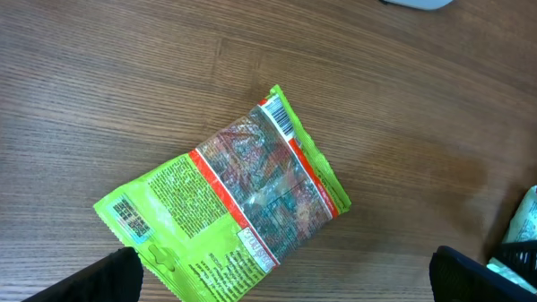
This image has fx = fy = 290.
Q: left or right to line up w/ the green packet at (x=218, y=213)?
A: left
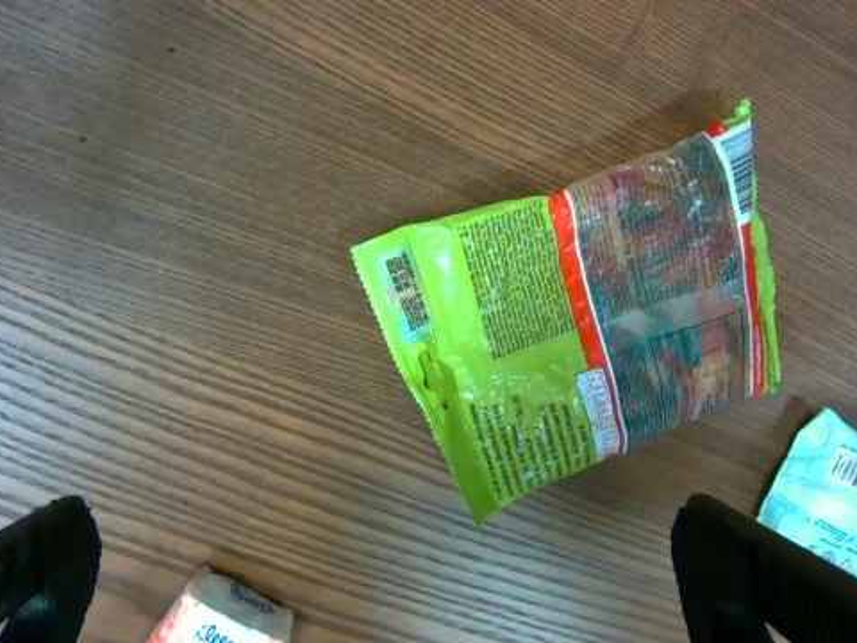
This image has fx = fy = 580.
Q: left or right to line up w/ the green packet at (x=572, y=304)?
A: right
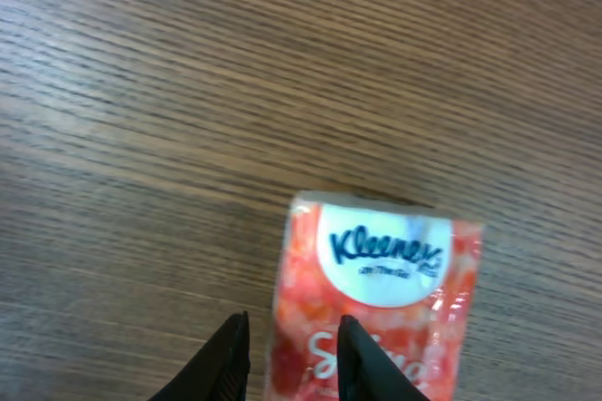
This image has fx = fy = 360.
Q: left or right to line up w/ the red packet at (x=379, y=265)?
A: right
